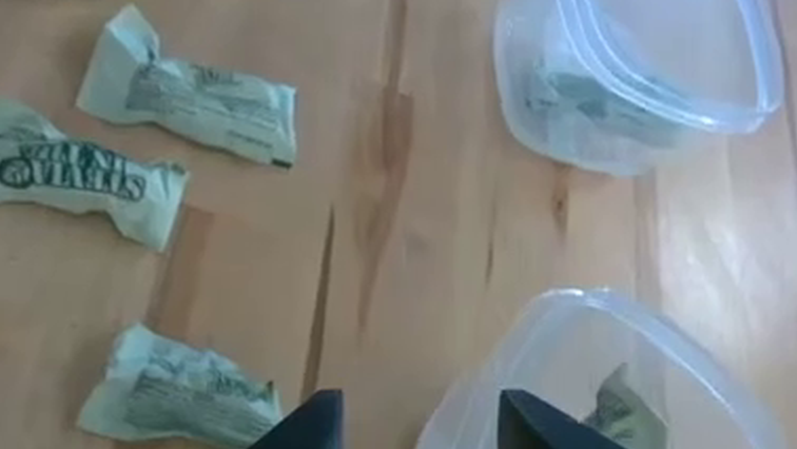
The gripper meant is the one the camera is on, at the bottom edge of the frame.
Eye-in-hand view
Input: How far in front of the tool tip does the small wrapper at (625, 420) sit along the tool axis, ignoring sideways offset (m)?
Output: Estimated 0.062 m.
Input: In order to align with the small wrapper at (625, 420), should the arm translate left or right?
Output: I'm going with right.
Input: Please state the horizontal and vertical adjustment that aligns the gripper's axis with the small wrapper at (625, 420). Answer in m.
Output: Move the gripper 0.056 m to the right and 0.034 m down.
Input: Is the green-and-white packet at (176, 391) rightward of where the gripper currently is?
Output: Nope
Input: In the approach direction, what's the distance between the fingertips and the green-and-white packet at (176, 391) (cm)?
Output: Estimated 4.7 cm.
